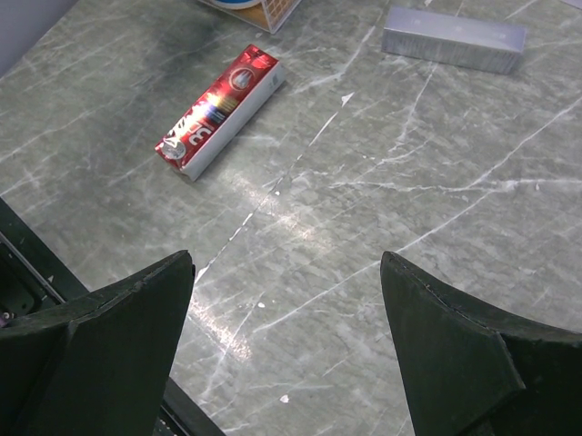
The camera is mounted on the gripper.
<question>How far is the grey bar located at (486, 45) from where the picture was taken in m? Just the number.</question>
<answer>0.433</answer>
<question>L/R offset to the grey bar located at (486, 45) from the tips in m?</question>
<answer>0.233 to the right</answer>
